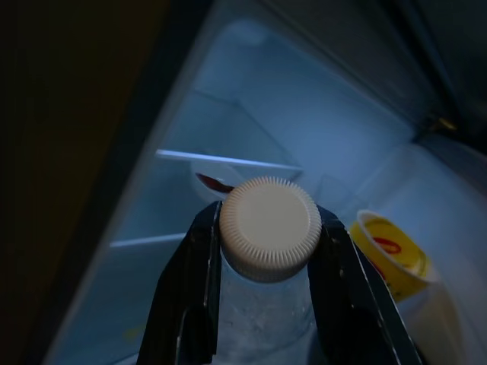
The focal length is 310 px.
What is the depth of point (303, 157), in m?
0.553
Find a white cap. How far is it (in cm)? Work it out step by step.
Location: (269, 217)
Edge pixels: (270, 177), (270, 281)
Apparent size = 281 - 177 = 104 px
Actual size: about 3.2 cm
Distance = focal length * actual size / apparent size = 310 * 3.2 / 104 = 9.5 cm
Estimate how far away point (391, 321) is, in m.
0.065
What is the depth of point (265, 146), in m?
0.581
